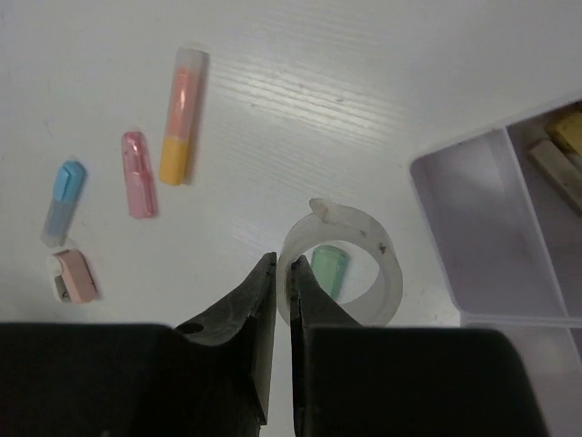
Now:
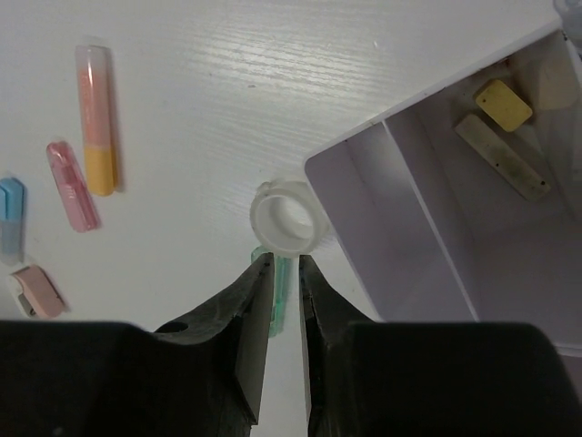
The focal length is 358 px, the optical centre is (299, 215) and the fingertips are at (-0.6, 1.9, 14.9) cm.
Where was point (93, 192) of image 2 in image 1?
[162, 181]
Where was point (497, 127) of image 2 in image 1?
[571, 152]
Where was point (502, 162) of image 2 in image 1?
[570, 183]
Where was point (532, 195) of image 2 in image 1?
out of view
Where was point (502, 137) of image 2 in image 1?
[572, 162]
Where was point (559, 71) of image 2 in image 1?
out of view
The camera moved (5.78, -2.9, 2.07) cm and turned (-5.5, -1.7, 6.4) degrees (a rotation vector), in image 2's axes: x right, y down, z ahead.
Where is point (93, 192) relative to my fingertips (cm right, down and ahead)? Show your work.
In image 1: (162, 181)
Lens distortion: small
Without the rotation = (162, 181) rotated by (5.5, 1.7, -6.4) degrees = (168, 162)
Disparity in x = 168 − 93 = 75 px
Pixels from centre = 168 − 299 = -131 px
Depth = (focal length × move right − pixels from centre × move ahead) ÷ disparity = (358 × 5.78 − (-131) × 2.07) ÷ 75 = (2069.24 − (-271.17)) ÷ 75 = 2340.41 ÷ 75 = 31.2 cm
Right of the camera ≈ -18.1 cm
Down from the camera ≈ -2.1 cm
From the fingertips = (right, down, depth) − fingertips = (-18.1, -2.1, 31.2) − (-0.6, 1.9, 14.9) = (-17.5, -4.0, 16.3) cm
Is that point where the fingertips would close? no
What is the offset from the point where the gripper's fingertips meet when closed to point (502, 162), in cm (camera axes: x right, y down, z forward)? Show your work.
In image 1: (570, 183)
Lens distortion: small
Without the rotation = (570, 183) rotated by (5.5, 1.7, -6.4) degrees = (585, 115)
Disparity in x = 585 − 502 = 83 px
Pixels from centre = 585 − 299 = 286 px
Depth = (focal length × move right − pixels from centre × move ahead) ÷ disparity = (358 × 5.78 − 286 × 2.07) ÷ 83 = (2069.24 − 592.02) ÷ 83 = 1477.22 ÷ 83 = 17.8 cm
Right of the camera = (x − centre x) × depth ÷ focal length = (502 − 299) × 17.8 ÷ 358 = 10.1 cm
Down from the camera = (y − centre y) × depth ÷ focal length = (162 − 215) × 17.8 ÷ 358 = -2.6 cm
From the fingertips = (right, down, depth) − fingertips = (10.1, -2.6, 17.8) − (-0.6, 1.9, 14.9) = (10.7, -4.5, 2.9) cm
Is that point where the fingertips would close? no
